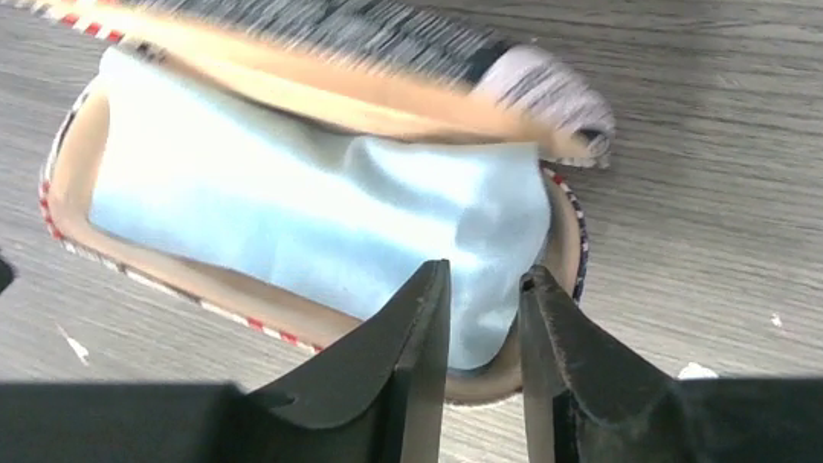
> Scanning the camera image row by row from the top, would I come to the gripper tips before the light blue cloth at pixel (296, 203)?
no
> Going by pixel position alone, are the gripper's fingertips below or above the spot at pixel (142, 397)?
above
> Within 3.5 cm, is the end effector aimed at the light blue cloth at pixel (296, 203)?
no
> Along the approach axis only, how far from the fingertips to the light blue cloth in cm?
about 2.3 cm
